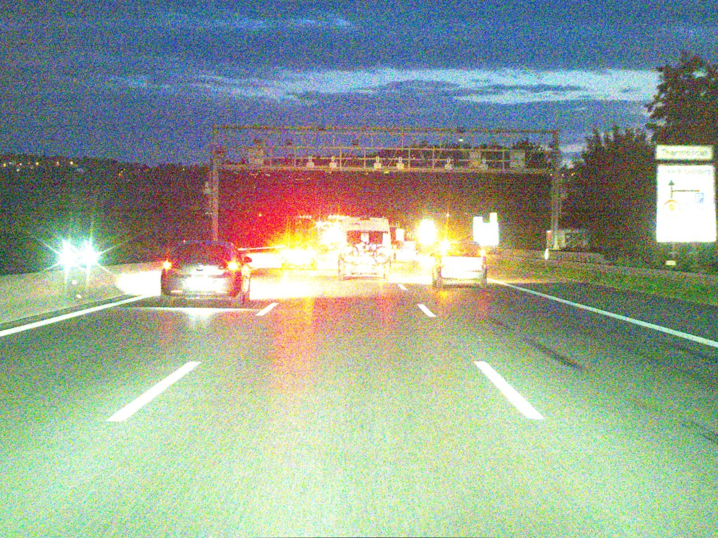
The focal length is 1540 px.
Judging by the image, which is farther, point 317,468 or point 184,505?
point 317,468

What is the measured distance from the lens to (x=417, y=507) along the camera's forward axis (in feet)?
28.6

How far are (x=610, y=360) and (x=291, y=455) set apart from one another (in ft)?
31.2

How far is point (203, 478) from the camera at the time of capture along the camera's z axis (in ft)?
31.8

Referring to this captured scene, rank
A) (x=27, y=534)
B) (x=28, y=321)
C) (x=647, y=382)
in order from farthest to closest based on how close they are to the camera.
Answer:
(x=28, y=321) > (x=647, y=382) > (x=27, y=534)

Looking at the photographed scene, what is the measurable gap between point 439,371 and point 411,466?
7.35m

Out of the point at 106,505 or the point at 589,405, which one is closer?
the point at 106,505

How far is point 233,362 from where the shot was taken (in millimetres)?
18697

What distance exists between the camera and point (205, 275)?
3215 cm

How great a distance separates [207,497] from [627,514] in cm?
243

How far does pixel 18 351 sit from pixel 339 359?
425 cm

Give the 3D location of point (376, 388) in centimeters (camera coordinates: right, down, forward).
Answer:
(17, 120, 1550)

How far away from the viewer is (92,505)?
28.5 feet

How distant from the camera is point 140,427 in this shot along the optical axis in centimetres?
1222

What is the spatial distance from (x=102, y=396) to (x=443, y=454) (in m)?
4.74

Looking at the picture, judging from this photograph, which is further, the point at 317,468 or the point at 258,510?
the point at 317,468

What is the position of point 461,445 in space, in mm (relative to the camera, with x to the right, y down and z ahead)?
(761, 1303, 11408)

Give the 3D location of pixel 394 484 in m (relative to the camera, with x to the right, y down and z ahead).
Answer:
(0.22, 1.32, 9.48)

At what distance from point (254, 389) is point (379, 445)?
14.2ft

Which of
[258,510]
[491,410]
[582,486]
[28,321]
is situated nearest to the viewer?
[258,510]

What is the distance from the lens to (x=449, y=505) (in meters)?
8.79

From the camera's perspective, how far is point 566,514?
850 centimetres

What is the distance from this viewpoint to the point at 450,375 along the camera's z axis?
55.3ft
